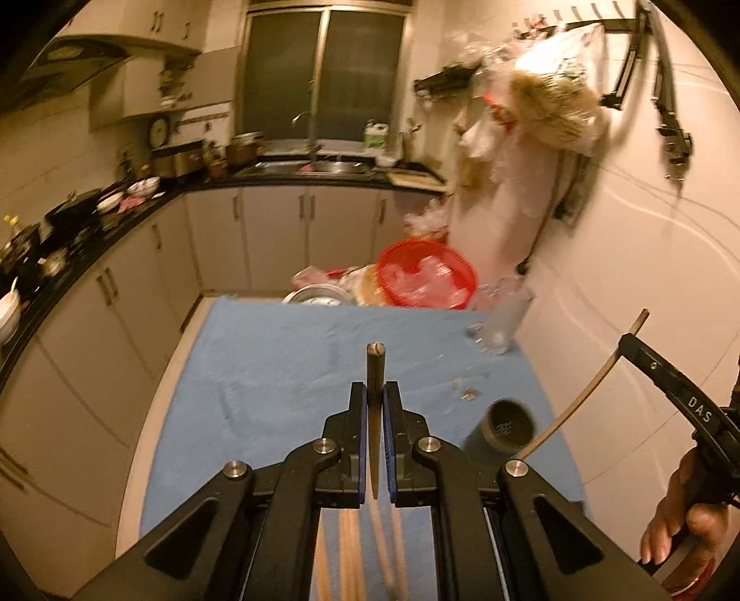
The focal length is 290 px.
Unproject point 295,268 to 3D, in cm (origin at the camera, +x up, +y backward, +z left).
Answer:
(28.6, -161.2, 43.4)

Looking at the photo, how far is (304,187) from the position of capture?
1300 mm

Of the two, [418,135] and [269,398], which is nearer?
[269,398]

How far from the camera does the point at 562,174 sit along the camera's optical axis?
0.513 m

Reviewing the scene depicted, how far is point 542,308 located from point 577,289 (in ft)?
0.457

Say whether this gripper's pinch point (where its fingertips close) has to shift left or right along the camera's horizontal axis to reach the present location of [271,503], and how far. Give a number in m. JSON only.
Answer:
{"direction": "left", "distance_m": 0.024}

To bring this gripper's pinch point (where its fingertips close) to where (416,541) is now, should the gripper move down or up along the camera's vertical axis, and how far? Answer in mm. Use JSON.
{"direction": "down", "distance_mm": 254}

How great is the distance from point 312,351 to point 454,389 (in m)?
0.269

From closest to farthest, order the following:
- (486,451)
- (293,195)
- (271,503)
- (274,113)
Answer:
1. (271,503)
2. (486,451)
3. (293,195)
4. (274,113)

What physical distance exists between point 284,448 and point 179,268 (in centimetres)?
140.3

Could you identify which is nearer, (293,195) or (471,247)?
(471,247)

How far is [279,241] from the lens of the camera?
1484 mm

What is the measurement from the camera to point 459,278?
3.073 ft

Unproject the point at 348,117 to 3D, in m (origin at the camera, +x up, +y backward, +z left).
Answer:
(1.365, -1.583, 0.144)

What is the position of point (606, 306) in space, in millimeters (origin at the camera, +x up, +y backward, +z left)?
(23, -431, -489)

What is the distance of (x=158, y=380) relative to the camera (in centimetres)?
111.4

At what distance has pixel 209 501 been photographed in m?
0.053

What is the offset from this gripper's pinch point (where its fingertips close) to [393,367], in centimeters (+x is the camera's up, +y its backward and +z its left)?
(-5.6, -37.9, -4.4)

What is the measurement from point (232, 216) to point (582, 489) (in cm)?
174.2

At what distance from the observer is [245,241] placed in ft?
4.798

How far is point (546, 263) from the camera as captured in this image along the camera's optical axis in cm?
63.2

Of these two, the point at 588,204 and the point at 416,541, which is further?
the point at 588,204

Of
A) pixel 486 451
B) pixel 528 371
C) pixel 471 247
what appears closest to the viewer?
pixel 486 451

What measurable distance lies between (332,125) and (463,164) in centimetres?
114.4

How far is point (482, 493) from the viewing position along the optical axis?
0.062 metres

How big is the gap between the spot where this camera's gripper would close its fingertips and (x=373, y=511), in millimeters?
281

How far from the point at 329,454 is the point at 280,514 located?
0.084ft
